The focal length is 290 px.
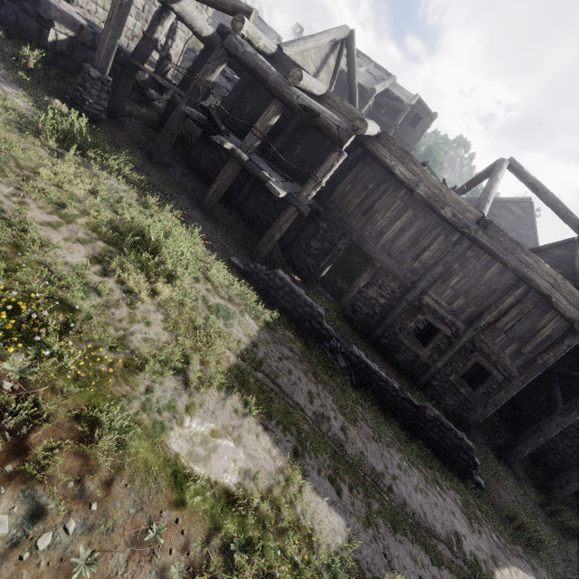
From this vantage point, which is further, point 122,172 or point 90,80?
point 90,80

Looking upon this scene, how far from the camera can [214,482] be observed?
11.9 ft

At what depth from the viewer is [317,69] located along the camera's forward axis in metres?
13.6

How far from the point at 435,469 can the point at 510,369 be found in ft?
18.1

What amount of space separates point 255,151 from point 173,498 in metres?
9.69

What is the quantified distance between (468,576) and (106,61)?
14543mm

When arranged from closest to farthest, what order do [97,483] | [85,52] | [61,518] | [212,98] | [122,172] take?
[61,518] → [97,483] → [122,172] → [85,52] → [212,98]

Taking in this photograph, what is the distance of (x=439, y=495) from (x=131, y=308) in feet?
25.0

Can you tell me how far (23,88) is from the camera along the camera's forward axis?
702 centimetres

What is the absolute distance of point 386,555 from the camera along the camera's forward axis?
4.45m

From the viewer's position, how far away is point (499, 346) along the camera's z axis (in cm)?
1023

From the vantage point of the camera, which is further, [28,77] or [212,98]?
[212,98]

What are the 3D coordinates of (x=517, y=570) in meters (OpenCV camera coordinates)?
(5.06, 6.25, 6.44)

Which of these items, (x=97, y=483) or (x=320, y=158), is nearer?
(x=97, y=483)

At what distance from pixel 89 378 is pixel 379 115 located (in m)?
26.7

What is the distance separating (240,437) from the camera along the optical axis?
4.26 meters

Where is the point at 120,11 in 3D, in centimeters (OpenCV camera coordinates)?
(-439, -723, 753)

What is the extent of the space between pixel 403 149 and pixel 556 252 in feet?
31.3

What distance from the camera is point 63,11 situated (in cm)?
863

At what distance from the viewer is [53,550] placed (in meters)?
2.44

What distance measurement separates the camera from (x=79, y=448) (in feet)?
9.89

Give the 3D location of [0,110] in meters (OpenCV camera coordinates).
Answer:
(-5.66, -3.50, 5.67)

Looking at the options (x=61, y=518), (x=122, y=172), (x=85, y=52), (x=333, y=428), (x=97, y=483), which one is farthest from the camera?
(x=85, y=52)
